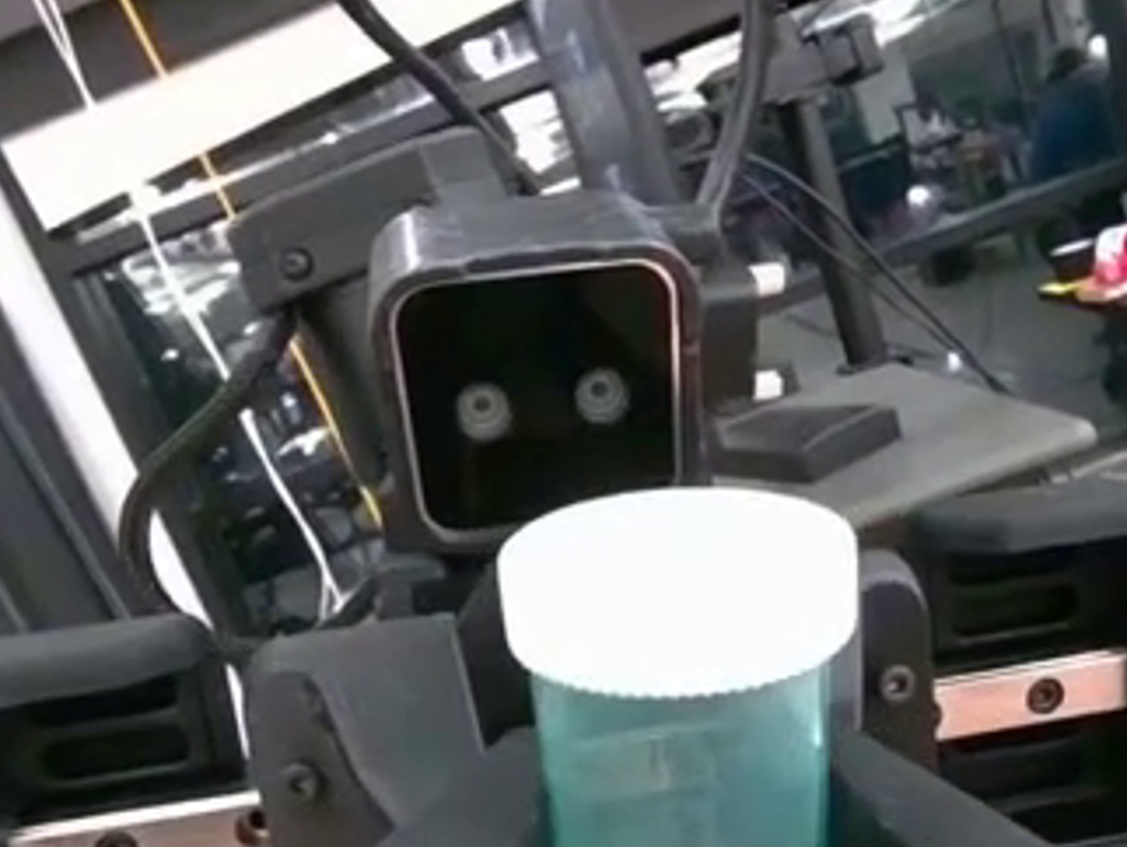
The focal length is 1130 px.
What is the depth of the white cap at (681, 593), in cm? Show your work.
Real size ≈ 2.7 cm
Endpoints: (502, 593), (855, 593)
Size in pixels = 855 - 502 = 353 px
Distance from the camera = focal length * real size / size in pixels = 1130 * 2.7 / 353 = 8.6 cm
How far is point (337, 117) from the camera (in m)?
3.291
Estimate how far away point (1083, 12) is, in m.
3.287
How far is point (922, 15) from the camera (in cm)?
328.9
